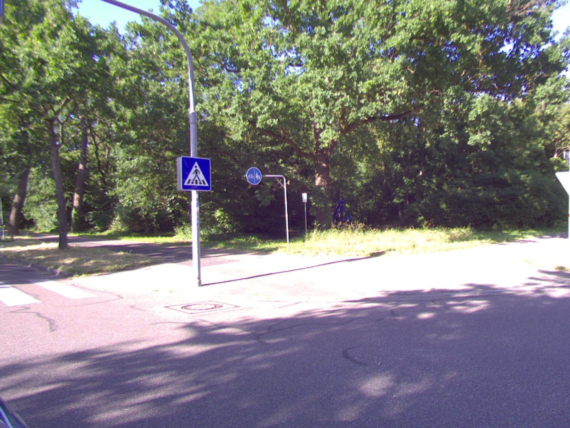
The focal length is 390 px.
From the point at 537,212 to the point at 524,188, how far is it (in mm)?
2202

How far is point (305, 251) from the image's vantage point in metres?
14.7

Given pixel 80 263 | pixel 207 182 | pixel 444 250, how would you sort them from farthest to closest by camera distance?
pixel 444 250 > pixel 80 263 > pixel 207 182

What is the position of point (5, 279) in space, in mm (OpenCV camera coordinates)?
(-7642, 1749, 11323)

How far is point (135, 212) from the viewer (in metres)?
29.0

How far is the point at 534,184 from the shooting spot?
2545cm

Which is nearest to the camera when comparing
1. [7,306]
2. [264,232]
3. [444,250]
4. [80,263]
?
[7,306]

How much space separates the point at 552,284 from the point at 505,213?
1885 centimetres

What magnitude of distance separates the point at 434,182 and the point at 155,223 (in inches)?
878

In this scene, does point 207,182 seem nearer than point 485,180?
Yes

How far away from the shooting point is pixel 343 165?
23.9 m

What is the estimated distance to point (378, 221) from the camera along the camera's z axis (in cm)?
4365

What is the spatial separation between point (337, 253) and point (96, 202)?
2994 cm

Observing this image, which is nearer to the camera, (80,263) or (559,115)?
(80,263)

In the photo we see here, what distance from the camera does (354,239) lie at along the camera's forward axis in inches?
706

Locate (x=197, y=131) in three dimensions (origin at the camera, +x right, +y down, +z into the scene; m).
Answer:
(-4.16, -3.85, 19.19)

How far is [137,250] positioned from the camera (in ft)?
61.2

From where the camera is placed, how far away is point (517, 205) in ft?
84.0

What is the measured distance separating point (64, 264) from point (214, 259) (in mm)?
4716

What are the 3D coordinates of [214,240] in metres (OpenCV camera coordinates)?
(-3.89, 1.45, 22.35)

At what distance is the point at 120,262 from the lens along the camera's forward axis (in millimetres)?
13549

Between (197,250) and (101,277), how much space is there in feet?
21.0

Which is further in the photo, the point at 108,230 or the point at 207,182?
the point at 108,230
